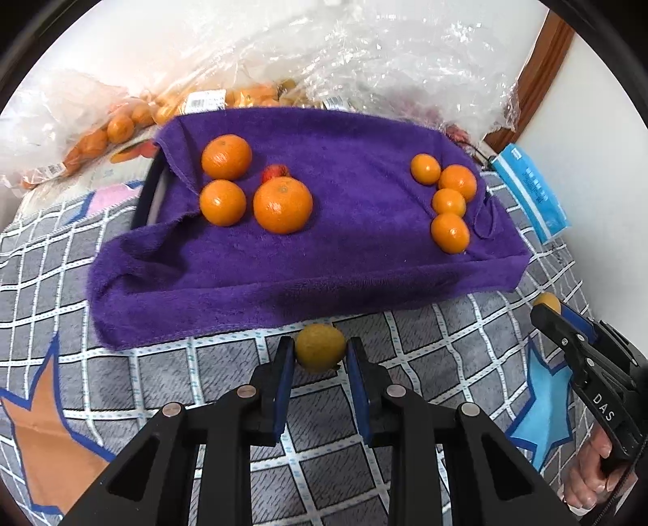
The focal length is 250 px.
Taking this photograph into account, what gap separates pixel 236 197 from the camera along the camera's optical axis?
151 mm

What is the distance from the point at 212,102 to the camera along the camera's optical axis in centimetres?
21.0

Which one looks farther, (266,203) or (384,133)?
(384,133)

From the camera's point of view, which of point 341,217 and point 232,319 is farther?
point 341,217

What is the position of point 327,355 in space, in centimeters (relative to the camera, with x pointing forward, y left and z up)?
(11.1, -0.4, -3.4)

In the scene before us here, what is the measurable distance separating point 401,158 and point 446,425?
276mm

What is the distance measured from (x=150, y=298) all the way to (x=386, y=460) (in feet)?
0.51

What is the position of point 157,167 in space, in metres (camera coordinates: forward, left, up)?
(0.152, 0.128, 0.090)

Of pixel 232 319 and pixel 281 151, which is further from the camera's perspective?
pixel 281 151

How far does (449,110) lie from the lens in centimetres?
24.4

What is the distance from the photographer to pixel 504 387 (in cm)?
14.8

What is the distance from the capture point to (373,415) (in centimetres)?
6.9

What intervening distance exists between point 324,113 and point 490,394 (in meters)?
0.30

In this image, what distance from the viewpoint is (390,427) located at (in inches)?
2.55

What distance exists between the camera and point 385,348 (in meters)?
0.15

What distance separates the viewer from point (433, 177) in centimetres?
22.0

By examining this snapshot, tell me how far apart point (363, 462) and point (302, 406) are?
0.166ft

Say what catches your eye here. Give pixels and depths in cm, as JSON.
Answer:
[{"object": "dull yellowish fruit", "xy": [320, 348], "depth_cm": 11.0}, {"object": "small red fruit", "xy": [276, 172], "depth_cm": 17.0}, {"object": "purple towel", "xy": [348, 251], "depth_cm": 17.5}, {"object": "grey checked bedcover", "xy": [170, 389], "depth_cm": 11.2}]
